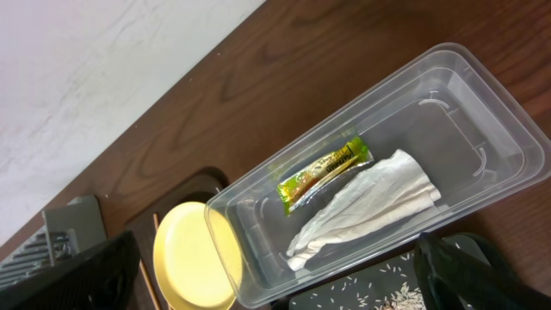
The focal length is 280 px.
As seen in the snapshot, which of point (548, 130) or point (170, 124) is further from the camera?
point (170, 124)

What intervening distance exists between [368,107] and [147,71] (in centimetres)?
37.5

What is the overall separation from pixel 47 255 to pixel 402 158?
738mm

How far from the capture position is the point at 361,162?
1.102ft

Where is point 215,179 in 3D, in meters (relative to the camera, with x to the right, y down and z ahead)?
(-0.095, 0.043, 0.466)

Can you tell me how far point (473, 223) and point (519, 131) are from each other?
12.8 centimetres

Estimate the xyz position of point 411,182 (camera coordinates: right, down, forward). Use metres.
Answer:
(0.155, 0.033, 0.312)

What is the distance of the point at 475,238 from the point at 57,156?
28.39 inches

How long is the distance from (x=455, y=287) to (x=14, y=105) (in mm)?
578

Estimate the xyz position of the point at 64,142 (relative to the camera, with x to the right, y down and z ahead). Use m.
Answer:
(-0.411, -0.022, 0.544)

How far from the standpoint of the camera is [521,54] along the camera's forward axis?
0.966ft

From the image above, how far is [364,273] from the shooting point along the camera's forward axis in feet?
1.116

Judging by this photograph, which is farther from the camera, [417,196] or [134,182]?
[134,182]

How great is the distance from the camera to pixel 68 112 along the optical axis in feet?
1.587

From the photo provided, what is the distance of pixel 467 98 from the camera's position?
0.900 feet

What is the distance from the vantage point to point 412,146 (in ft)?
1.081

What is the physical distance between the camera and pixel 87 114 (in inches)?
19.96

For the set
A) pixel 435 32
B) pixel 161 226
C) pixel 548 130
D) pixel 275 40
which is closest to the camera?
pixel 548 130

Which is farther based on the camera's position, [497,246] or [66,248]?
[66,248]

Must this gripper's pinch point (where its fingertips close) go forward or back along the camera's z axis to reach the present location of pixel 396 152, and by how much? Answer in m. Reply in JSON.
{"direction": "forward", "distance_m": 0.218}

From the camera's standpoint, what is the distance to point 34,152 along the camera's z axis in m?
0.536

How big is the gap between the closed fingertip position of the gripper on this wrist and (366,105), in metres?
0.238

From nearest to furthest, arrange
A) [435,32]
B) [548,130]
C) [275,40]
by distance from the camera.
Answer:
1. [548,130]
2. [435,32]
3. [275,40]

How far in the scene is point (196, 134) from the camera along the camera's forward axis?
499 millimetres

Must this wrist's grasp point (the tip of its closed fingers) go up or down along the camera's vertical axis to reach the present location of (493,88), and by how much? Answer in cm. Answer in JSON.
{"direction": "up", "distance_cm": 8.6}

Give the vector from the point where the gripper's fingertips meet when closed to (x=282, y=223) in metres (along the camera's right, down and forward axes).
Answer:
(0.014, 0.066, 0.308)

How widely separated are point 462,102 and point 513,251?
0.523 ft
